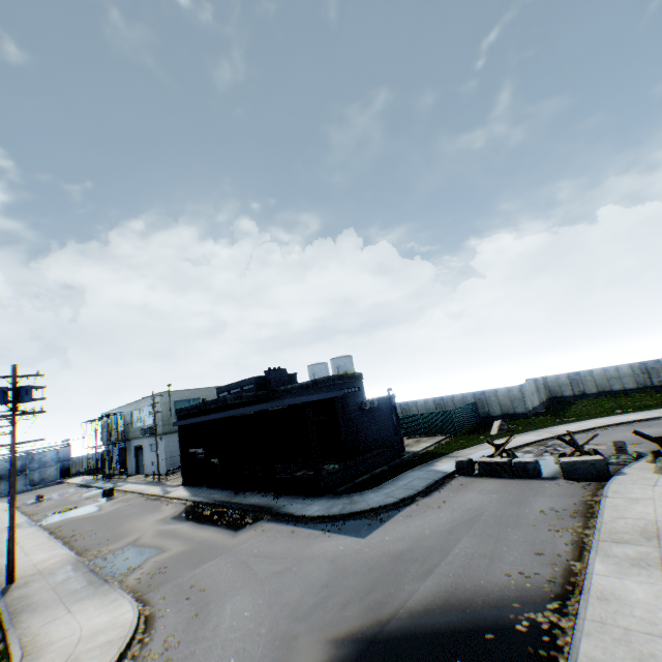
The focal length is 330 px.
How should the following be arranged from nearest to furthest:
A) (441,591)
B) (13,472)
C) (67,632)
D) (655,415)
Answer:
(441,591)
(67,632)
(13,472)
(655,415)

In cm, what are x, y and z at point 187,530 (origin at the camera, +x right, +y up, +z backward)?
(-800, -1112, -1848)

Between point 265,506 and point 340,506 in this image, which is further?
point 265,506

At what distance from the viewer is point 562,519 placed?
11914mm

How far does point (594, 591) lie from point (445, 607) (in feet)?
11.4

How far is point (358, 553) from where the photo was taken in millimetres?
12133

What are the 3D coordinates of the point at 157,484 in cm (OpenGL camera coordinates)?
(-1814, -1608, -3466)

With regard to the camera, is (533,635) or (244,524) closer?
(533,635)

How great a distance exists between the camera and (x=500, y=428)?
96.4ft

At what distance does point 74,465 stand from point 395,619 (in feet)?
240

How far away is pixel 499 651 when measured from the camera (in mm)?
6859

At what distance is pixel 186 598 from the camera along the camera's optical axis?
1119cm

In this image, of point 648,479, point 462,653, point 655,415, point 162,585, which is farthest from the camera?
point 655,415

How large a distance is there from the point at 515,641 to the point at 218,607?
8354mm

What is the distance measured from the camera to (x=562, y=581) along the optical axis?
8.62 m

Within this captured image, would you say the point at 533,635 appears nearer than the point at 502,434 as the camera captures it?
Yes

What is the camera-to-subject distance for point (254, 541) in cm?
1509

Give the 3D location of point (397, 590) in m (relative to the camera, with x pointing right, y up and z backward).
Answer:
(1.92, -7.47, -9.55)

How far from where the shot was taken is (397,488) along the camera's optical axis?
18.4 meters

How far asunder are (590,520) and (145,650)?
14356 mm

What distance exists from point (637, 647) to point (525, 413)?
1234 inches

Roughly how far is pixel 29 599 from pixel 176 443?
29384 mm

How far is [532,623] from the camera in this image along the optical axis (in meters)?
7.44
